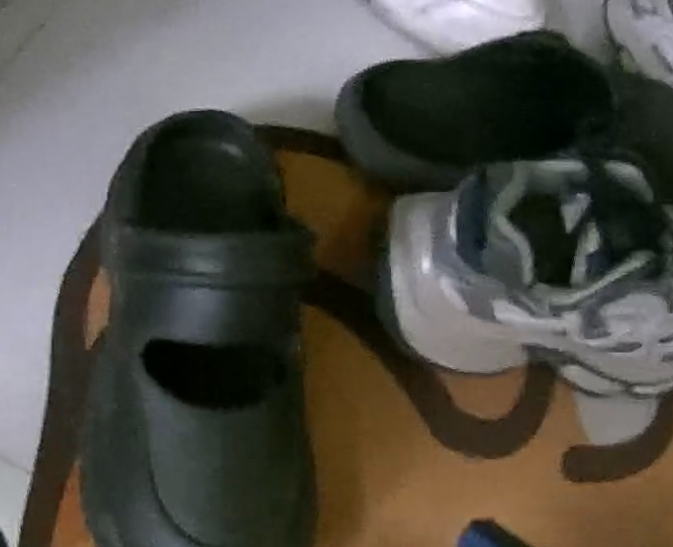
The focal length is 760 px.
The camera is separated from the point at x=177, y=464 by 29.7 centimeters.
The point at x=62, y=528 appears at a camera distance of 34.2 centimeters.
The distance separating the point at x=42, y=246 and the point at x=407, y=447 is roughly 23.0 centimeters.
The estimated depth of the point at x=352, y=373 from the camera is 41.0 centimeters.
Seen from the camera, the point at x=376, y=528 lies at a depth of 38.5 centimeters.
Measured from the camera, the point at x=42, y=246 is 39.0 centimeters away.
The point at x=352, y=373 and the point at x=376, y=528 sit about 8.5 centimeters from each other.
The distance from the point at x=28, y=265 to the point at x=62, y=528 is 14.3 centimeters.
